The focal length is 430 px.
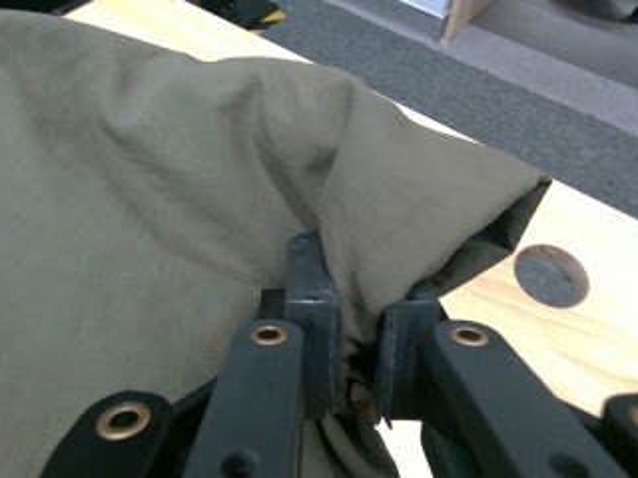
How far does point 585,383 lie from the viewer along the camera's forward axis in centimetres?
26.4

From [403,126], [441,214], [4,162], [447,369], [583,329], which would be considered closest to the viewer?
[447,369]

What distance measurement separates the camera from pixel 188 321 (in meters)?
0.130

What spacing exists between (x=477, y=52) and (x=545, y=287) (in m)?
1.336

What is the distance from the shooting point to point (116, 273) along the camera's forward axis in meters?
0.139

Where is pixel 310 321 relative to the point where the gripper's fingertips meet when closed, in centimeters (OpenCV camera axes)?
(-0.7, 0.8, -3.5)

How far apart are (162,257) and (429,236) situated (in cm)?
9.6

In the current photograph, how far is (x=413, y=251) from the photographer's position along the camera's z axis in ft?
0.274

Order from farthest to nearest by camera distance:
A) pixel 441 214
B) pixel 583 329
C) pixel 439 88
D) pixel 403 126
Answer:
pixel 439 88
pixel 583 329
pixel 403 126
pixel 441 214

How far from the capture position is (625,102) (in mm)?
1286

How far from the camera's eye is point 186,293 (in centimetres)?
13.6

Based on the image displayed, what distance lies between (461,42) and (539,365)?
1.420 metres

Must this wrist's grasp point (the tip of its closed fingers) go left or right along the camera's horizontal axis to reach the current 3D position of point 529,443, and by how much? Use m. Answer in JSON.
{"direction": "right", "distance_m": 0.019}

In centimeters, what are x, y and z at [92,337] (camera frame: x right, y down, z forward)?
(-6.6, 2.9, 12.4)

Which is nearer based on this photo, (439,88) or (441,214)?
(441,214)

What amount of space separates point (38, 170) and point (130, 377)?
94 mm

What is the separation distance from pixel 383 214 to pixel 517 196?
0.092 feet

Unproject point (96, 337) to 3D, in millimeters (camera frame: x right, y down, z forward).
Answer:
(-65, 29, 124)

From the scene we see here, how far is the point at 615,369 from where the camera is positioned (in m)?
0.269

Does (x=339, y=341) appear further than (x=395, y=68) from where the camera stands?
No

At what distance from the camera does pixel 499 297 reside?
0.962ft

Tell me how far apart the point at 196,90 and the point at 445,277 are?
10.3 cm

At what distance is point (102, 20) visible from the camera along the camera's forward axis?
0.464 meters

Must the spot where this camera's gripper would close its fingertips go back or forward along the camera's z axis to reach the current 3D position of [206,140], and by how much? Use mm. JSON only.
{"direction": "forward", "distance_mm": 28}

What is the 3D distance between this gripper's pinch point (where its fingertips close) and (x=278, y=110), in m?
0.049

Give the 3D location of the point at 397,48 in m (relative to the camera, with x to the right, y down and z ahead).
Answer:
(0.257, -0.624, 1.424)

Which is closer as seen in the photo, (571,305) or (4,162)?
(4,162)
